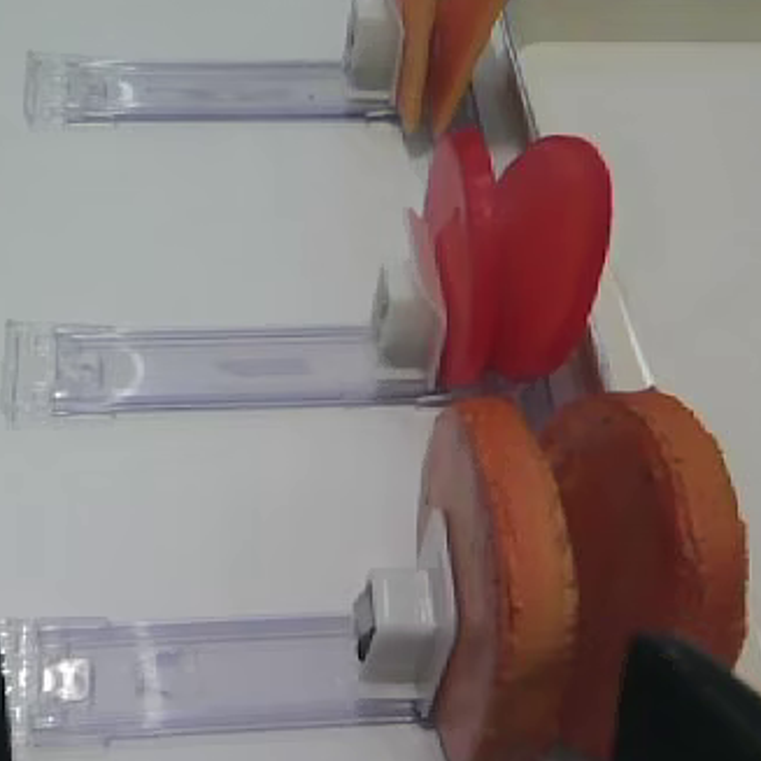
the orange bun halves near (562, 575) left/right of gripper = Right
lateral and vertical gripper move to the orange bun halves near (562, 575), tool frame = Right: 5.7 cm, then down: 5.4 cm
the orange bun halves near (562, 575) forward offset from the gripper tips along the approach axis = 11.7 cm
